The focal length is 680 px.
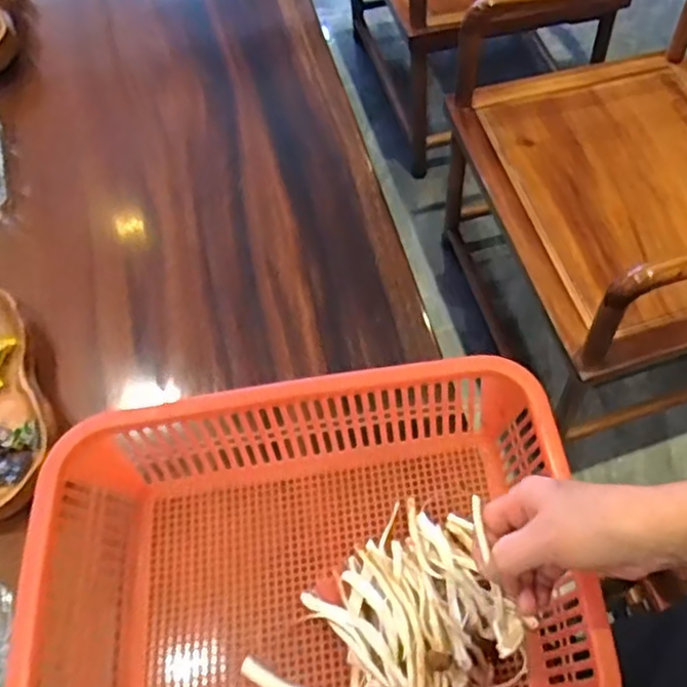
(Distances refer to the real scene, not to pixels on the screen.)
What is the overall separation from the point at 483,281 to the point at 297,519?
1.007m

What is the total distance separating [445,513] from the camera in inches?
22.48

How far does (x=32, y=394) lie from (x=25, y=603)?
0.197 m

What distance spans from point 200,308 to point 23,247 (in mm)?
206

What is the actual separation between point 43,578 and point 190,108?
555 mm

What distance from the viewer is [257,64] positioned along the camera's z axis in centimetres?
86.5

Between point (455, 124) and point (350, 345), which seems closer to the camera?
point (350, 345)

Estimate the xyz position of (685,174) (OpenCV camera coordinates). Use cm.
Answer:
(59.1, -29.2, 107.7)

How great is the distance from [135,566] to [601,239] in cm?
79.9

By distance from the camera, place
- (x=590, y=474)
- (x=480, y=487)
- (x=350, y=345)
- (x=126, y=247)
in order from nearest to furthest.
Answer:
1. (x=480, y=487)
2. (x=350, y=345)
3. (x=126, y=247)
4. (x=590, y=474)

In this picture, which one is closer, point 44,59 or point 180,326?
point 180,326

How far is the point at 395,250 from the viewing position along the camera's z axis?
0.698 metres

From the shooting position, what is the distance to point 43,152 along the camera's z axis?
0.835 m

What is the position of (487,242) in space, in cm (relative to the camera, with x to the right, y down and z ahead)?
(34.9, -24.4, 158.0)

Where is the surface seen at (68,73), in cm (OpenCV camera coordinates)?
(-33.8, -34.5, 91.1)

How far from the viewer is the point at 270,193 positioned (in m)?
0.761

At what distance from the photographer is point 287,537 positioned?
1.976 feet

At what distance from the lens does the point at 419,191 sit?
1.669 metres

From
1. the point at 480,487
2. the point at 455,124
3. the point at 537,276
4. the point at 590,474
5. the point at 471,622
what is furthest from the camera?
the point at 590,474

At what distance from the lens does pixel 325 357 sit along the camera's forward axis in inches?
26.07

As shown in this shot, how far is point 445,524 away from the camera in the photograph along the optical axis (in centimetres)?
56.5

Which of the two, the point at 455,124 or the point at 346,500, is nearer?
the point at 346,500

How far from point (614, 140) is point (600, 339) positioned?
1.538 feet
